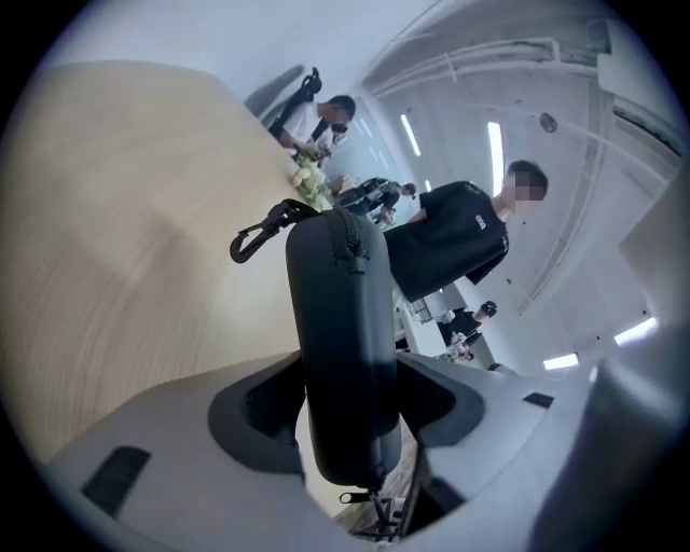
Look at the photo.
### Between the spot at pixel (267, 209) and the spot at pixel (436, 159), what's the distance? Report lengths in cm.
577.5

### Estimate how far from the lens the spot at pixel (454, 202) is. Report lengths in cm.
69.0

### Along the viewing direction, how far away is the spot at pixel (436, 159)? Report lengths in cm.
398.7

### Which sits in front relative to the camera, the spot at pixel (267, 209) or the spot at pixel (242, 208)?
spot at pixel (242, 208)

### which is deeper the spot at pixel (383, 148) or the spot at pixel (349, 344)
spot at pixel (383, 148)

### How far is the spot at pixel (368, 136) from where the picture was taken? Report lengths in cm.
385.0

